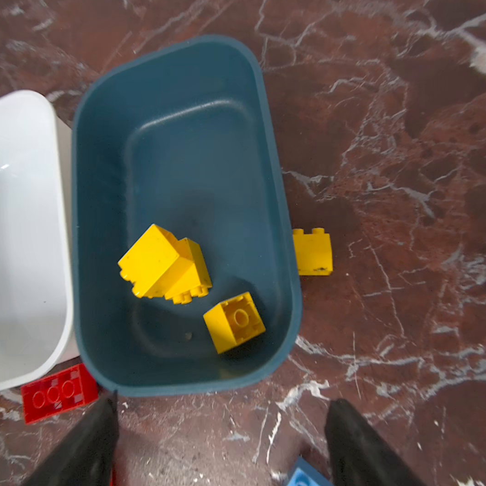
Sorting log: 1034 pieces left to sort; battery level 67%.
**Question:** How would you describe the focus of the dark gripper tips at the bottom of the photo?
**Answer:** The dark gripper tips appear blurred and out of focus.

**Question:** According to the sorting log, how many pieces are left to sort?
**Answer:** 1034 pieces

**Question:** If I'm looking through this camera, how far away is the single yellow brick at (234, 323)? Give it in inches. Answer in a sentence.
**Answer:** Its depth is about 9.3 inches.

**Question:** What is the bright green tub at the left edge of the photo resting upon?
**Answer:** The tub is white; it rests on a marble-patterned surface.

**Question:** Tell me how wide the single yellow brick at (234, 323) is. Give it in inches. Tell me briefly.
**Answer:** About 1.6 inches across.

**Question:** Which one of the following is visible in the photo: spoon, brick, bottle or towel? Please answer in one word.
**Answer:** Brick

